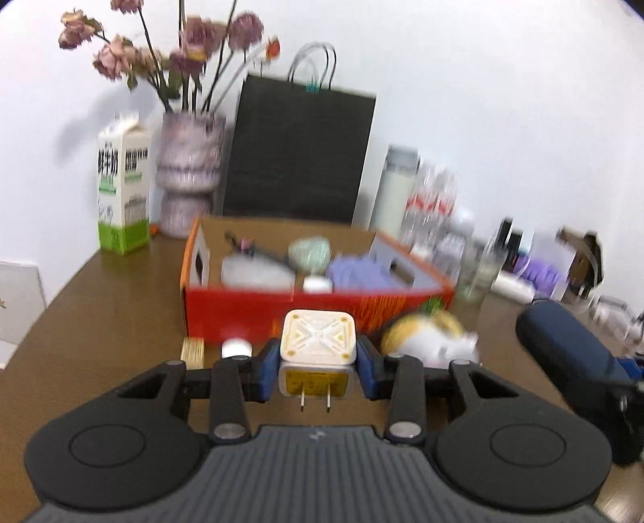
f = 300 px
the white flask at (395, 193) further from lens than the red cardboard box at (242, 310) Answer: yes
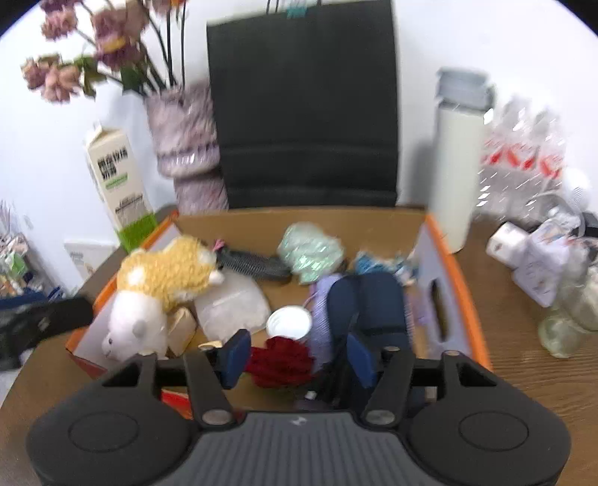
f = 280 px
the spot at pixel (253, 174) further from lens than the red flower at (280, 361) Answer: yes
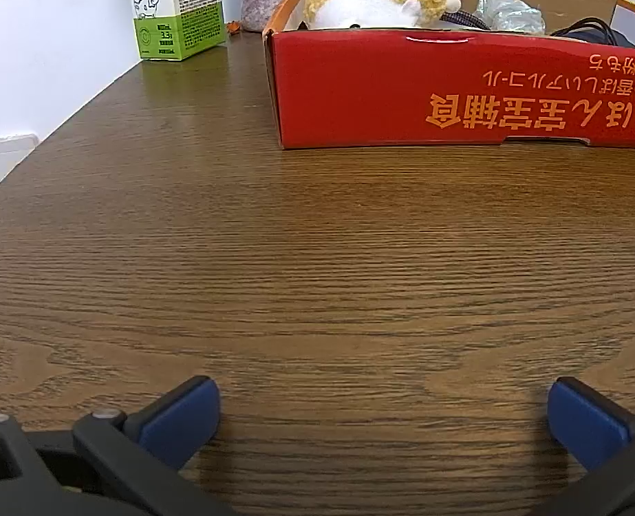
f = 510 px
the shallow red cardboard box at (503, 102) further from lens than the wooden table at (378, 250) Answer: yes
